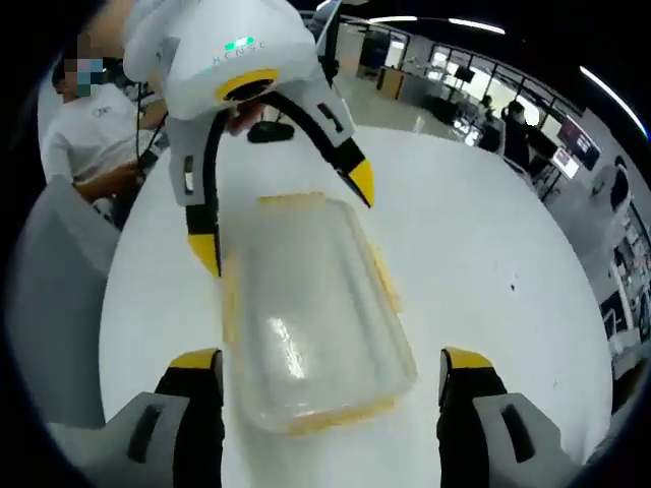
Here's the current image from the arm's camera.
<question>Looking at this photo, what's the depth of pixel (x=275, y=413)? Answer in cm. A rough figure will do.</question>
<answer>14</answer>
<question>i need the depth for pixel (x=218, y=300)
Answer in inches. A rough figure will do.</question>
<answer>8</answer>
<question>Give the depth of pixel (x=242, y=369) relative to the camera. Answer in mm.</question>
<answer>162</answer>
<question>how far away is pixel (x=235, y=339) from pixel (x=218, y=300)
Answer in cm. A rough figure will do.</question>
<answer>5</answer>
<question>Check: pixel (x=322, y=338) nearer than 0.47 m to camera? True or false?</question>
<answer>True.</answer>
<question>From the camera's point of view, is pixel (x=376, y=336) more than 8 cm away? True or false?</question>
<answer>True.</answer>
